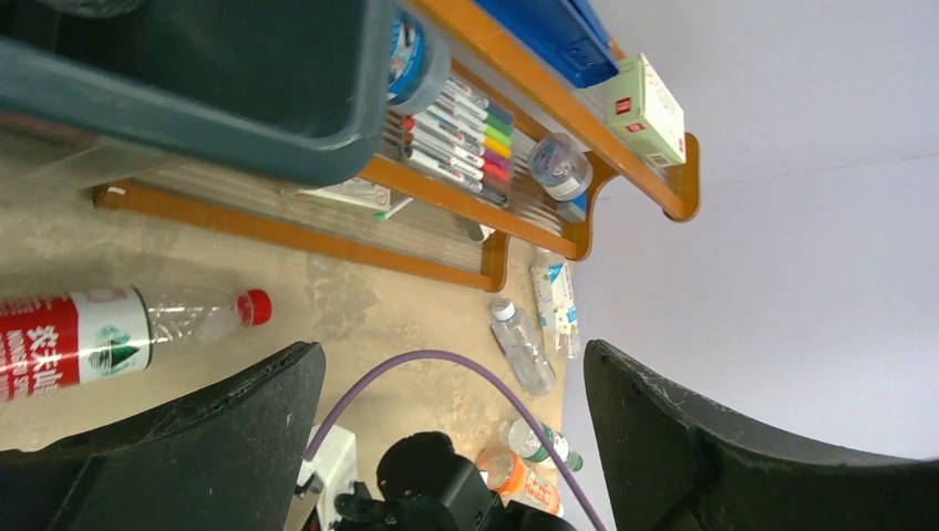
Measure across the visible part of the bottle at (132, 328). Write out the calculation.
True span ≈ 5.9 cm
Opposite edges: (128, 287), (138, 370)
Span in the image = √((138 - 128)² + (370 - 287)²) = 84 px
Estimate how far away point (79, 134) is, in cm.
8.7
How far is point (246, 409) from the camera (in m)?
0.10
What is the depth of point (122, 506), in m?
0.06
